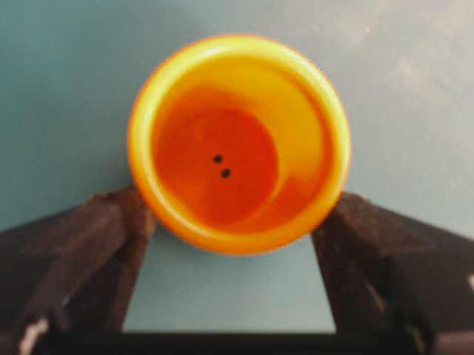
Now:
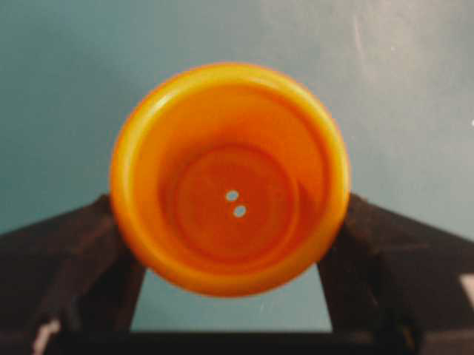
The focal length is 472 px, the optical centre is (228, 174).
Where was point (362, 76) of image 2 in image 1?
out of view
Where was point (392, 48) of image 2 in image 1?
out of view
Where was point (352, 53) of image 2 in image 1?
out of view
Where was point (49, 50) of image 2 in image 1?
out of view
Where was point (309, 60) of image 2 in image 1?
out of view
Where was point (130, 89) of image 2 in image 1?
out of view
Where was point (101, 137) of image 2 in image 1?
out of view
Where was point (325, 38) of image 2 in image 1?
out of view
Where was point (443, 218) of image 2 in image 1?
out of view
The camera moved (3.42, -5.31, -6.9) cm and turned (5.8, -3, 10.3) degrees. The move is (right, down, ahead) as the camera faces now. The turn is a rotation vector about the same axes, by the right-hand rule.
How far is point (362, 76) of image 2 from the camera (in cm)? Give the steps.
Match in image 1: out of view, so can't triangulate
Depth ~ 28.6 cm
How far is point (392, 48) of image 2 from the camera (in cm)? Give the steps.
Match in image 1: out of view, so can't triangulate
Depth ~ 29.2 cm
